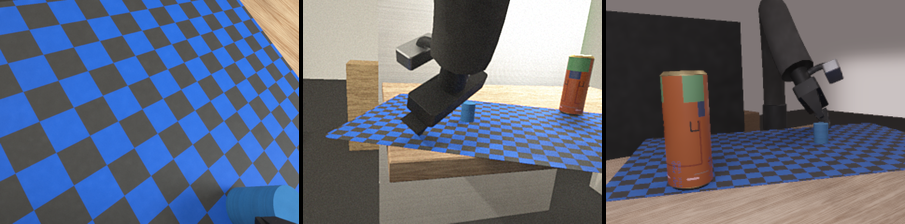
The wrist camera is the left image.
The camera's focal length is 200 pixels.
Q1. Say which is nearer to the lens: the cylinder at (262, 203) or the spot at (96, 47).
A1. Pretty sure it's the cylinder at (262, 203).

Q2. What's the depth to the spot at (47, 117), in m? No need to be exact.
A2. That's 0.11 m.

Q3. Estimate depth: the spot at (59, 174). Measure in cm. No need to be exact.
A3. 10 cm, roughly.

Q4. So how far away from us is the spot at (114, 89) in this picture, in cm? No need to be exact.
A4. Looks like 13 cm.

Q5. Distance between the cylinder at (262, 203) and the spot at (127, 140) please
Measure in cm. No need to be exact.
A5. They're about 8 cm apart.

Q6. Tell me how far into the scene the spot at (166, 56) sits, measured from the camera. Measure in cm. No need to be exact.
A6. Close to 16 cm.

